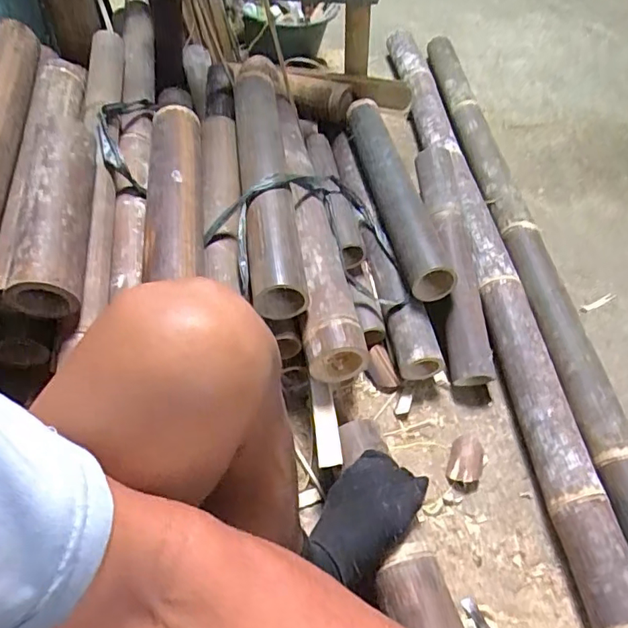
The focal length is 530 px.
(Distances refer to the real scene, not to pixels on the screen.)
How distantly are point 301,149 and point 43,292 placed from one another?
511 millimetres

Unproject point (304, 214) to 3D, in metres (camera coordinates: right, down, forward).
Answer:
(-0.015, -0.157, 0.835)

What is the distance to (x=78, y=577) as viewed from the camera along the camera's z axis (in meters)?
0.22

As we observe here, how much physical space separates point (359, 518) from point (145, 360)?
1.330 ft

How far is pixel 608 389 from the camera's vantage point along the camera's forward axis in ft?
2.49

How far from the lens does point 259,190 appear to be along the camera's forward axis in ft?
2.57

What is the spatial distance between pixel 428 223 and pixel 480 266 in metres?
0.12

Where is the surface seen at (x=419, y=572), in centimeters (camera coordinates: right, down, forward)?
(11.5, 28.2, 57.9)

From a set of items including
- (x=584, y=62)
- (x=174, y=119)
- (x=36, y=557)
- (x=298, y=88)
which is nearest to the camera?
(x=36, y=557)

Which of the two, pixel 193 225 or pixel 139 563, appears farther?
pixel 193 225

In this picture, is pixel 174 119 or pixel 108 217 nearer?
pixel 108 217

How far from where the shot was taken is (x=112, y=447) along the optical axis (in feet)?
0.97

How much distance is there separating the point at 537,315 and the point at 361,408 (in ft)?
1.07

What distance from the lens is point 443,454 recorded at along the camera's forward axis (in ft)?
2.50

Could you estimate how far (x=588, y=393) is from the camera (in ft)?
2.50

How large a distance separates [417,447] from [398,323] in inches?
7.36

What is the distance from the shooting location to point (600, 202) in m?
1.14

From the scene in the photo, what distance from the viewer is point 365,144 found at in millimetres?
1023

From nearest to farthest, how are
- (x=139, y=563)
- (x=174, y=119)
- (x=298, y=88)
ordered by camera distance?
(x=139, y=563), (x=174, y=119), (x=298, y=88)

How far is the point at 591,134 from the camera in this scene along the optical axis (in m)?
1.26

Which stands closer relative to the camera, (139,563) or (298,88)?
(139,563)

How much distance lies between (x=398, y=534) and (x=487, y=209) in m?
0.63

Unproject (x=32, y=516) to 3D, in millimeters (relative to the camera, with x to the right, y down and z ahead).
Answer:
(-111, 80, 210)
